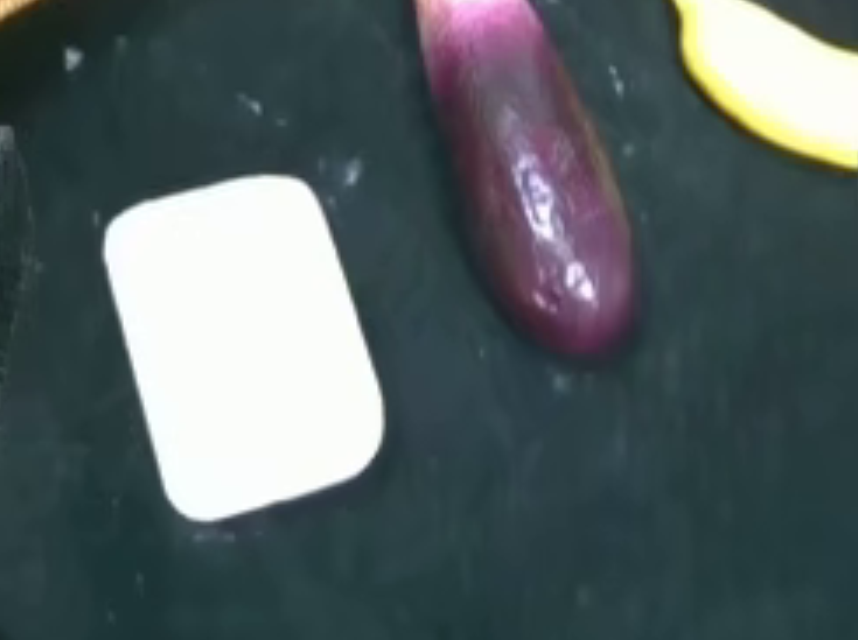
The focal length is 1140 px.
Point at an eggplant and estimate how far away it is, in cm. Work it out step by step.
Pixel: (541, 204)
Opposite edges: (444, 129), (575, 93)
Size in the image = sqrt((575 - 444)^2 + (129 - 93)^2) = 136 px
True size ≈ 4.0 cm
Depth = focal length * true size / size in the image = 1140 * 4.0 / 136 = 33.5 cm
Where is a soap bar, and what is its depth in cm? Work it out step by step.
Pixel: (246, 347)
Opposite edges: (206, 190), (287, 498)
Size in the image = sqrt((287 - 206)^2 + (498 - 190)^2) = 318 px
True size ≈ 8.5 cm
Depth = focal length * true size / size in the image = 1140 * 8.5 / 318 = 30.5 cm
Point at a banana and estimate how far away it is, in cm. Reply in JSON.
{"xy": [800, 89], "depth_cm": 36.6}
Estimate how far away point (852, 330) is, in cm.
36.1
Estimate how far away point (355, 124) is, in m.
0.352
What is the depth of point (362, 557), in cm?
30.1
